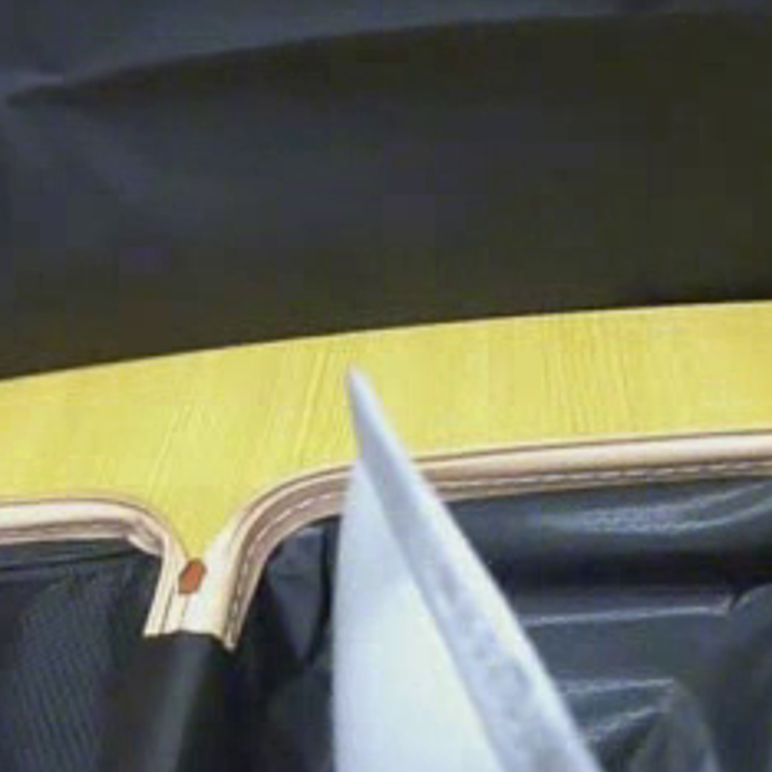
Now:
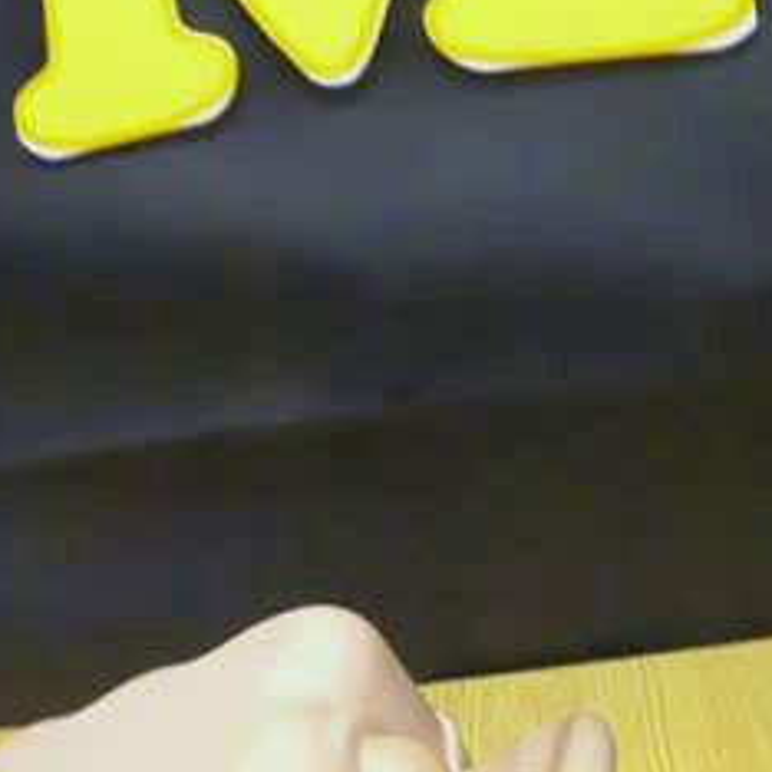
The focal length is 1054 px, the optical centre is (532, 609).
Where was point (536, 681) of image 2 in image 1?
[721, 312]
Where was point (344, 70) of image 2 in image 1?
out of view
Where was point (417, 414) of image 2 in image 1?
[649, 34]
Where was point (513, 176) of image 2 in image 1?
out of view
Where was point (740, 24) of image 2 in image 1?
out of view
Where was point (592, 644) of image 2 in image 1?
out of view
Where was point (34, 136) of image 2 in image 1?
out of view
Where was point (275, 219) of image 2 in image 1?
out of view
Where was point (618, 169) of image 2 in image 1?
out of view
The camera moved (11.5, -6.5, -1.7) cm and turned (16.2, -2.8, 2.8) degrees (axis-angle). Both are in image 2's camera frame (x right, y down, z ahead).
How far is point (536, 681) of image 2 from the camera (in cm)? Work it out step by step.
In image 1: (721, 312)
Lens distortion: too large to triangulate
Depth by eye ≈ 55.9 cm
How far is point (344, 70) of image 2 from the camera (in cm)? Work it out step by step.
In image 1: out of view, so can't triangulate
Depth by eye ≈ 40.0 cm
